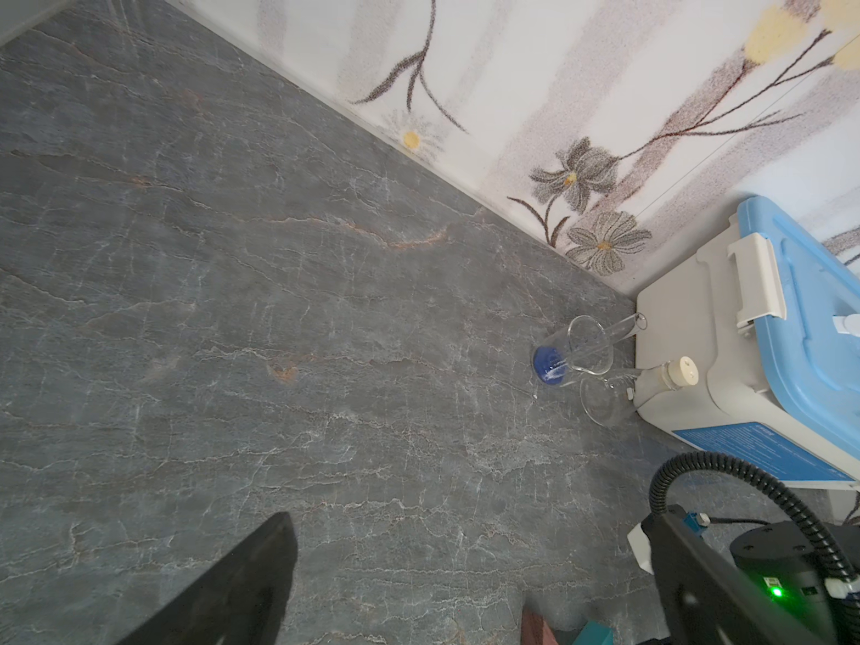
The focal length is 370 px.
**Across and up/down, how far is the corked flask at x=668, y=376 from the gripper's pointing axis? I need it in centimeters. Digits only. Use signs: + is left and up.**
[-19.0, -11.0]

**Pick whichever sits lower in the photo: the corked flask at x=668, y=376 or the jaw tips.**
the jaw tips

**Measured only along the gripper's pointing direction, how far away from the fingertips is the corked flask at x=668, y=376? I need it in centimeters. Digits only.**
23.0

